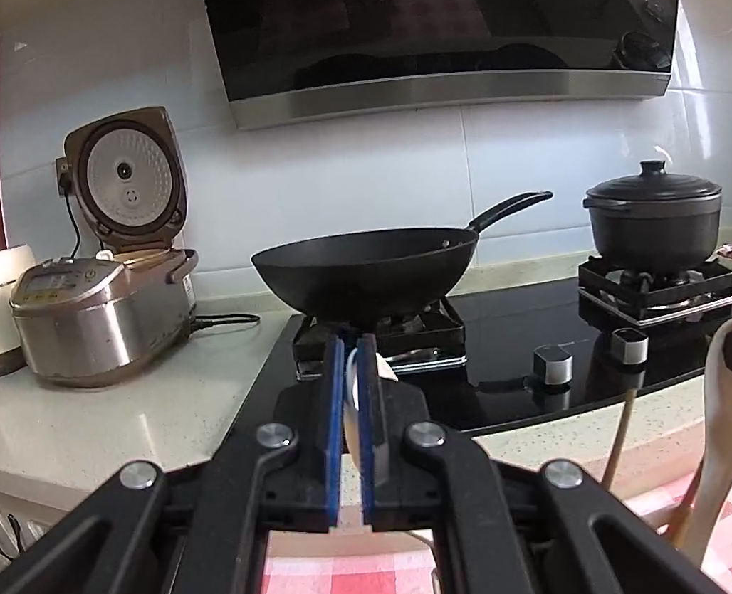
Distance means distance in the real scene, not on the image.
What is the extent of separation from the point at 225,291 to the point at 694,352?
0.85m

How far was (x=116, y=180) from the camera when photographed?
74.2 cm

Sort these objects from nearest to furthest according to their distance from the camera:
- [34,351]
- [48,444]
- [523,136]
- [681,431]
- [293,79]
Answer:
[681,431] → [48,444] → [34,351] → [293,79] → [523,136]

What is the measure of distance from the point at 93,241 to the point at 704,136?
4.956 ft

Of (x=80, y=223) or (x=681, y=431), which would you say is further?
(x=80, y=223)

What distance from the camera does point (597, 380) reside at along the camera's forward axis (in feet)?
1.42

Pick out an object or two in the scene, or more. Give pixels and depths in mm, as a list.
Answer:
- tabletop [68,415]: 477 mm
- black wok [367,272]: 473 mm
- lidded black pot [652,215]: 500 mm

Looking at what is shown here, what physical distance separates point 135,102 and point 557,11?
877mm

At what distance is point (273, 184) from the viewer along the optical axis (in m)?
0.84

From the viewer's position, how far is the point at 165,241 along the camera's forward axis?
0.79m

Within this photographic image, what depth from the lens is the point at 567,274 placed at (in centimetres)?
86.2

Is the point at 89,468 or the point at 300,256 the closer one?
the point at 89,468

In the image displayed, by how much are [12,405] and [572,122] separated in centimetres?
115.9

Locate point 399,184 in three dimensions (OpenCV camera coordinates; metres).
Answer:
(0.067, -0.220, 0.846)

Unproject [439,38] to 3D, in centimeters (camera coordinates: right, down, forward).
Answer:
(12.9, -43.0, 64.0)

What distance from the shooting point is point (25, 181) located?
839mm

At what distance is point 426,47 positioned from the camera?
0.65 m

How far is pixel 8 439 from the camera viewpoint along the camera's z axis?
40.0 centimetres
